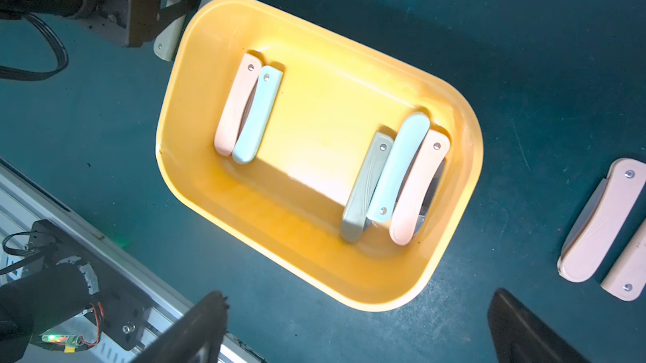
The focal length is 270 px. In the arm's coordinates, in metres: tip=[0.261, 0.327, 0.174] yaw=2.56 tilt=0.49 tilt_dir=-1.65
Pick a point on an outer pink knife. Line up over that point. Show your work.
Outer pink knife: pixel (603, 224)
Spot straight below the gripper: (390, 210)
Error right in the image ≈ 0.162 m
Error up in the image ≈ -0.001 m
Image right, in the arm's axes = (cos(yaw), sin(yaw)) = (cos(2.56), sin(2.56)) = (-0.836, 0.549)
Image up, in the arm's axes = (-sin(yaw), cos(yaw)) = (-0.549, -0.836)
Move = error right × image right + error up × image up = 0.162 × (-0.836, 0.549) + (-0.001) × (-0.549, -0.836) = (-0.135, 0.090) m
Goal = tip + move = (0.261, 0.327) + (-0.135, 0.090) = (0.126, 0.417) m
Distance to move = √((-0.135)² + 0.090²) = 0.162 m
Already lined up (within 0.02 m)? 0.162 ≥ 0.02, so no
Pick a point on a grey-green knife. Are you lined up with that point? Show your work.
Grey-green knife: pixel (365, 189)
Spot straight below the gripper: (390, 210)
Error right in the image ≈ -0.023 m
Error up in the image ≈ 0.017 m
Image right, in the arm's axes = (cos(yaw), sin(yaw)) = (cos(2.56), sin(2.56)) = (-0.836, 0.549)
Image up, in the arm's axes = (-sin(yaw), cos(yaw)) = (-0.549, -0.836)
Move = error right × image right + error up × image up = -0.023 × (-0.836, 0.549) + 0.017 × (-0.549, -0.836) = (0.010, -0.027) m
Goal = tip + move = (0.261, 0.327) + (0.010, -0.027) = (0.271, 0.300) m
Distance to move = √(0.010² + (-0.027)²) = 0.029 m
Lined up (within 0.02 m)? 0.029 ≥ 0.02, so no
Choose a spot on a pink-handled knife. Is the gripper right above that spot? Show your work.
Pink-handled knife: pixel (235, 110)
Spot straight below the gripper: (390, 210)
Error right in the image ≈ -0.154 m
Error up in the image ≈ 0.087 m
Image right, in the arm's axes = (cos(yaw), sin(yaw)) = (cos(2.56), sin(2.56)) = (-0.836, 0.549)
Image up, in the arm's axes = (-sin(yaw), cos(yaw)) = (-0.549, -0.836)
Move = error right × image right + error up × image up = -0.154 × (-0.836, 0.549) + 0.087 × (-0.549, -0.836) = (0.081, -0.157) m
Goal = tip + move = (0.261, 0.327) + (0.081, -0.157) = (0.342, 0.170) m
Distance to move = √(0.081² + (-0.157)²) = 0.177 m
Lined up (within 0.02 m)? 0.177 ≥ 0.02, so no
